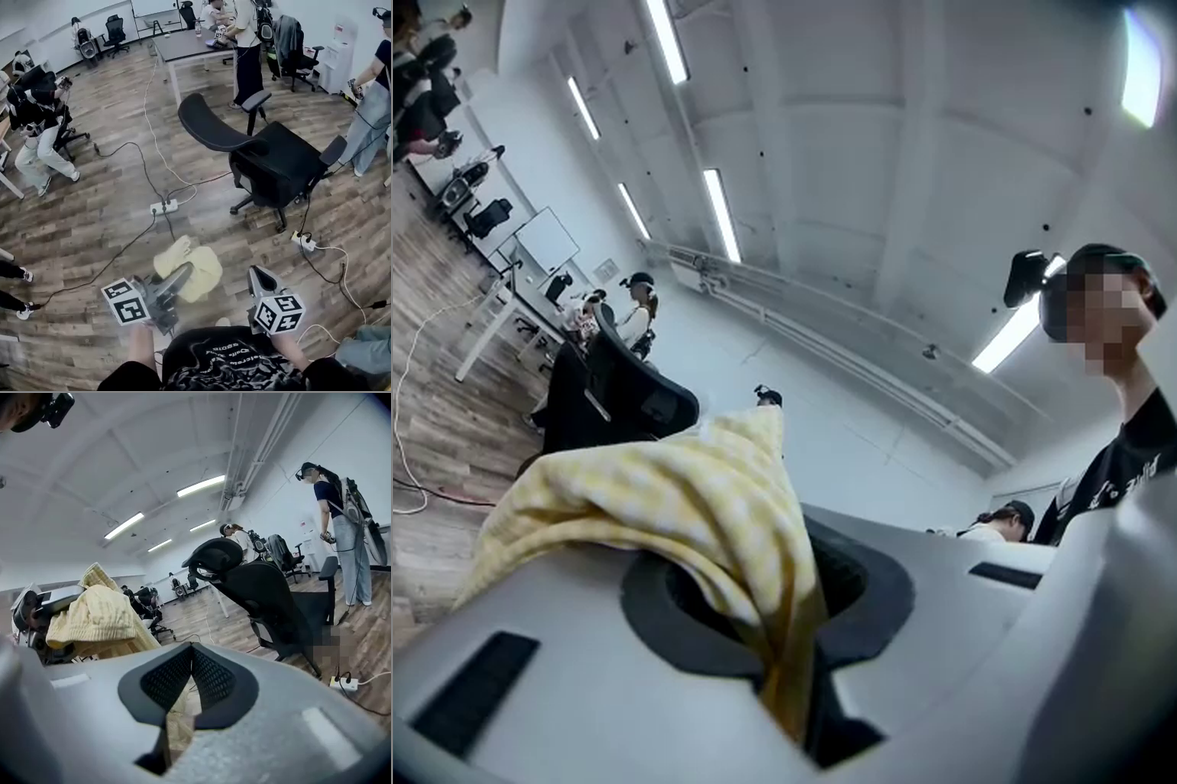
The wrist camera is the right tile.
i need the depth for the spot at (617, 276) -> Roughly 4.353 m.
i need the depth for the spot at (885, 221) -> Roughly 2.194 m.
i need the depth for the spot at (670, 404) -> Roughly 0.409 m.
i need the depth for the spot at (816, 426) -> Roughly 3.012 m.
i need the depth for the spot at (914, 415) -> Roughly 3.019 m.
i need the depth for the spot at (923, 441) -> Roughly 2.843 m.
